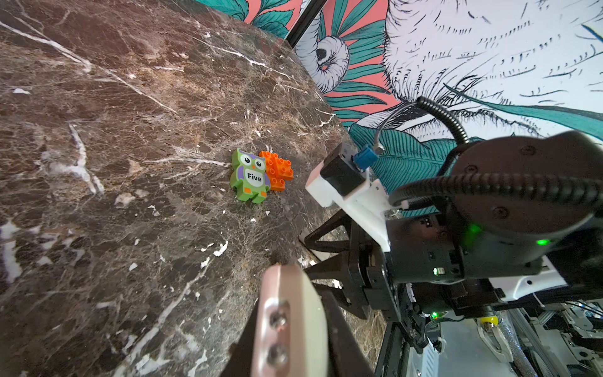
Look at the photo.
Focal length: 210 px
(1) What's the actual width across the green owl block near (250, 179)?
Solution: 5.4 cm
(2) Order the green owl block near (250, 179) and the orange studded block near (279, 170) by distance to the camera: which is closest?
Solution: the green owl block
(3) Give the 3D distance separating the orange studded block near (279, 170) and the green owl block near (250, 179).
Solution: 6.3 cm
